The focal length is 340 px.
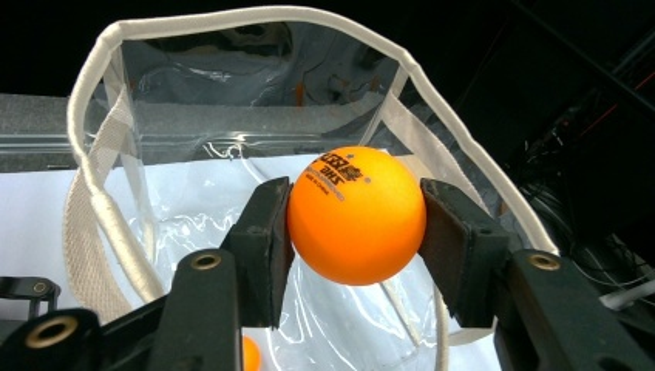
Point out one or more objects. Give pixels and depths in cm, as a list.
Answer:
- orange ball (356, 214): 7.1 cm

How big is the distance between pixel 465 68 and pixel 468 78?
45mm

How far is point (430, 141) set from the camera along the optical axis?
266 mm

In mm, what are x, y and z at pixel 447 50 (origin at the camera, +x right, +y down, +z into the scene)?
(449, -503, 1250)

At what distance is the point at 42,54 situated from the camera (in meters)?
0.94

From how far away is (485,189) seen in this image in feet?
0.75

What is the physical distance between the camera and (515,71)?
1.25 m

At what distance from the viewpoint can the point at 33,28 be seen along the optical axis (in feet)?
2.91

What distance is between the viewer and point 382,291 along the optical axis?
36.7 cm

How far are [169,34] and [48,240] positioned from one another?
229mm

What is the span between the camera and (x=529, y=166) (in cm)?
165.6

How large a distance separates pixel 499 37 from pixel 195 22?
127.9cm

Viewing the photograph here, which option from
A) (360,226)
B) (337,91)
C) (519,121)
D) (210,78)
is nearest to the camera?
(360,226)

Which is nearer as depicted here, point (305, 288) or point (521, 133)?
point (305, 288)

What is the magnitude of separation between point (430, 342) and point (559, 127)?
5.448ft

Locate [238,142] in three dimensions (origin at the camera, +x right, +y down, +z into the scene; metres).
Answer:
(-0.095, -0.045, 0.361)

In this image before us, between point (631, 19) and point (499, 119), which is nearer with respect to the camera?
point (631, 19)

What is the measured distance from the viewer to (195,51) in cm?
24.1
